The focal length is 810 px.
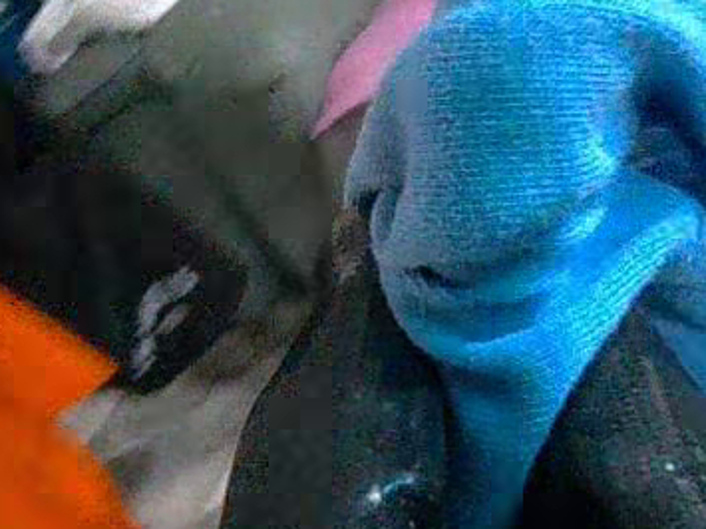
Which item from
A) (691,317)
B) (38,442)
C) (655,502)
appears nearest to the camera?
(655,502)

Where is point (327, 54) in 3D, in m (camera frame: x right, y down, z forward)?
(-0.032, -0.261, 0.990)

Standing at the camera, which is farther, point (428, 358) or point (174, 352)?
point (174, 352)

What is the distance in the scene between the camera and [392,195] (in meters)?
0.070

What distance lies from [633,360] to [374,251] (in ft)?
0.077

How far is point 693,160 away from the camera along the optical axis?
74 mm

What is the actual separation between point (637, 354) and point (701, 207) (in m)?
0.020

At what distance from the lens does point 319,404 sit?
0.205 ft

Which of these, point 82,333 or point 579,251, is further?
point 82,333

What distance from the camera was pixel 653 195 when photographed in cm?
7.0

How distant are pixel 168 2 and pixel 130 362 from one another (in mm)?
455

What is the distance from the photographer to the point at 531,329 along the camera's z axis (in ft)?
0.199

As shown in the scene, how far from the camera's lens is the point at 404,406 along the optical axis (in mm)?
61

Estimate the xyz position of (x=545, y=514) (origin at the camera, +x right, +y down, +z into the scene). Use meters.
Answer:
(0.015, 0.020, 0.064)

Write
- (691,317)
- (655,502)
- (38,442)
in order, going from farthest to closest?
(38,442), (691,317), (655,502)

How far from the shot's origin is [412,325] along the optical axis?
0.064 metres

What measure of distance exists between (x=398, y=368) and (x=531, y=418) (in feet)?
0.036

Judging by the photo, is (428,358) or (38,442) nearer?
(428,358)

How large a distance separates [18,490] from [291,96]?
0.504 m

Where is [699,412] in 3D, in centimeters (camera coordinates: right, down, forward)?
(2.6, 1.1, 6.1)

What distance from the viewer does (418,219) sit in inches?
2.45

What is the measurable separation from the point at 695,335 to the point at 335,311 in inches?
1.57

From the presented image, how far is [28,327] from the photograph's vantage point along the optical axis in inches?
30.58
